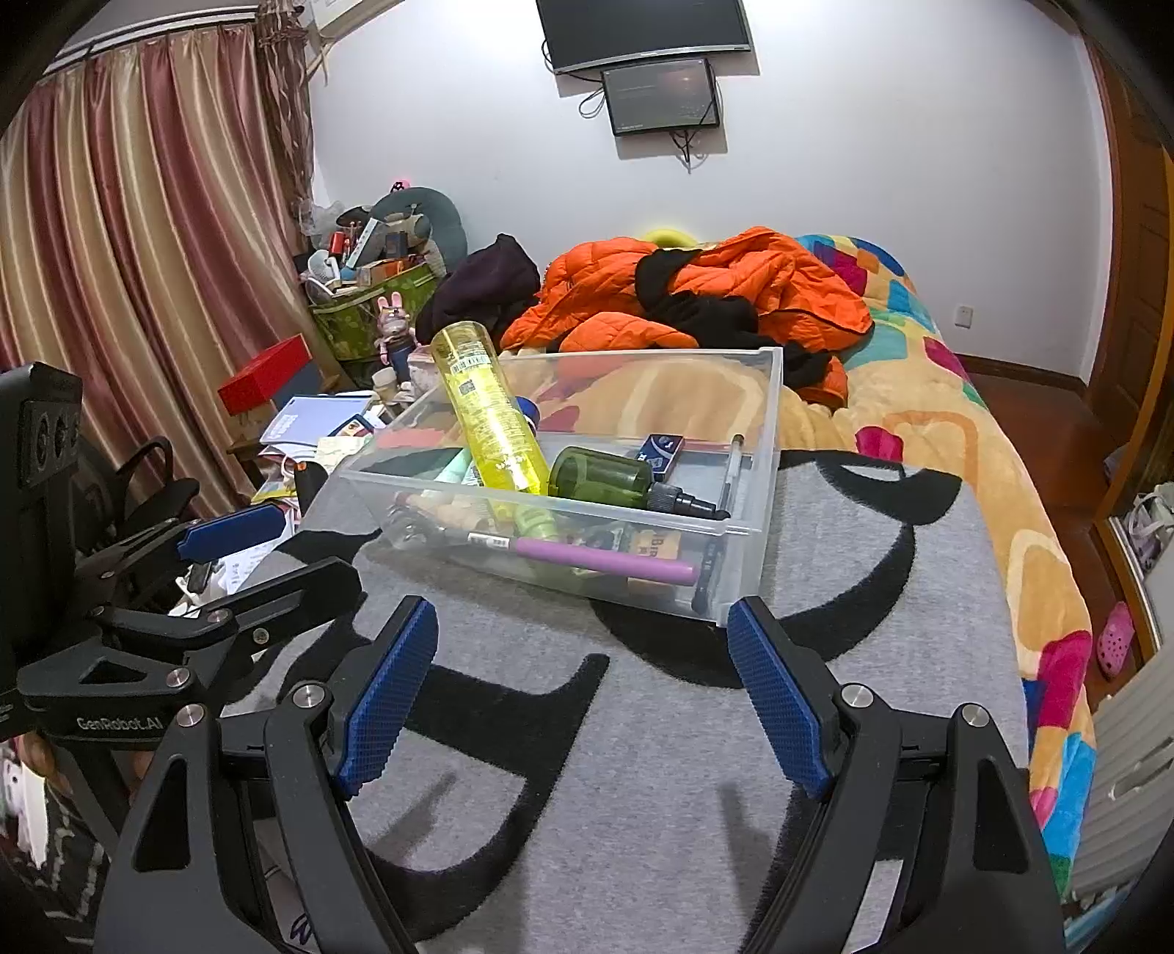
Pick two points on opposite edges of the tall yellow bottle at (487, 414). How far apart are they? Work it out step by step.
Real span ≈ 4.1 cm
Endpoints: (460, 426), (516, 402)
Span in pixels = sqrt((516 - 460)^2 + (426 - 402)^2) = 61 px
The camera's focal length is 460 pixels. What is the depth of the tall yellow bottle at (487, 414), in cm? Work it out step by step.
Distance from the camera = focal length * real span / span in pixels = 460 * 4.1 / 61 = 30.9 cm
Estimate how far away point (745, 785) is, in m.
0.149
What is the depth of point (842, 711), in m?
0.063
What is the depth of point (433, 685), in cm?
21.9
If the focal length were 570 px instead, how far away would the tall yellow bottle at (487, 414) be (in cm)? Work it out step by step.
Distance from the camera = focal length * real span / span in pixels = 570 * 4.1 / 61 = 38.3 cm
